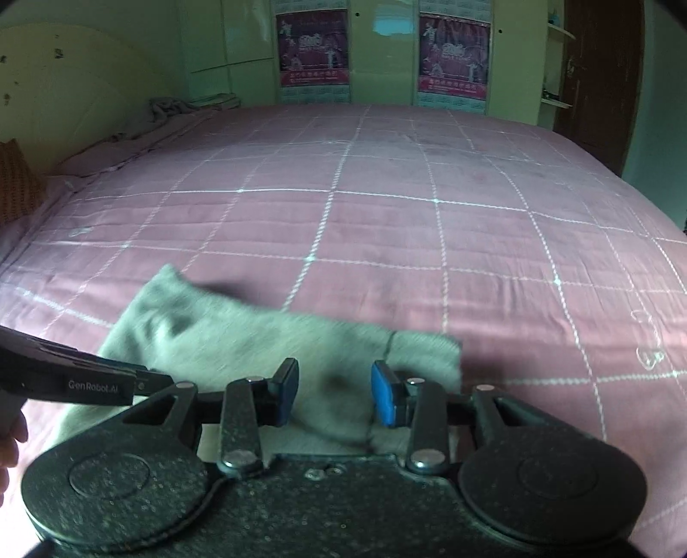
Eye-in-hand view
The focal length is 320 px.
[request] For this image, determine the depth of the pink quilted bedspread at (387, 223). Give it in m.
[reply] 0.393
[request] If you stretched a string from the crumpled cloth at (172, 107) straight to point (491, 181), how long would it be? Give it in m.
[reply] 1.268
[request] Find the real distance, not the image one, between the pink quilted bedspread at (387, 223) and point (581, 304). Give it in m.
[reply] 0.258
[request] Please tell me whether point (581, 304) or the crumpled cloth at (172, 107) is farther from the camera.
[reply] crumpled cloth at (172, 107)
[request] Is the distance from the camera to point (491, 181) greater than the distance to point (452, 77)? Yes or no?
[reply] no
[request] Which is closer: point (295, 123), point (108, 266)?
[reply] point (108, 266)
